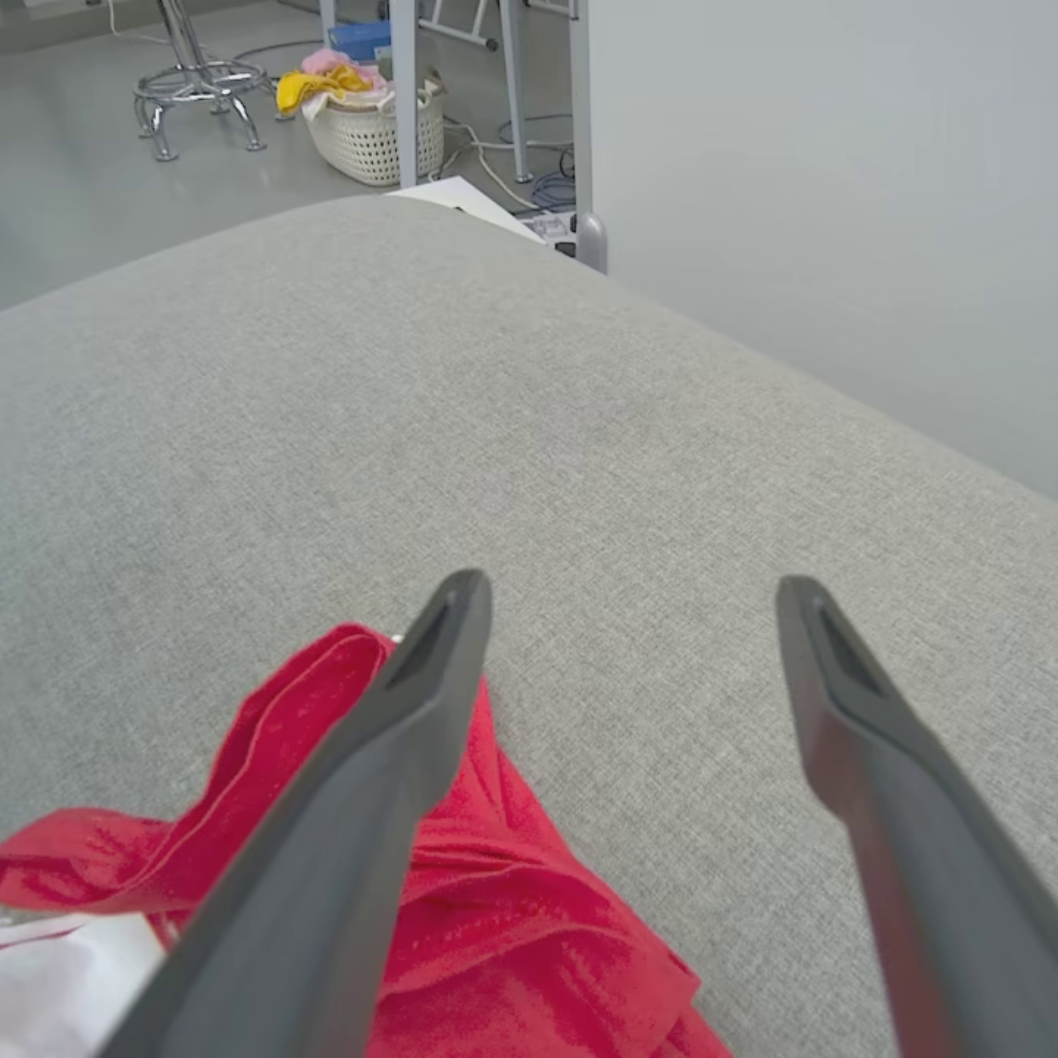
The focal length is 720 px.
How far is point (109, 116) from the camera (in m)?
2.044
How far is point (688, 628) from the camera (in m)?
0.265
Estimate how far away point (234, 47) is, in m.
2.301
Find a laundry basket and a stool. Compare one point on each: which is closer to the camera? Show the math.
Laundry basket: pixel (356, 130), depth ≈ 139.4 cm
Stool: pixel (206, 78), depth ≈ 167.5 cm
Comparison: 139.4 < 167.5
Closer to the camera: laundry basket
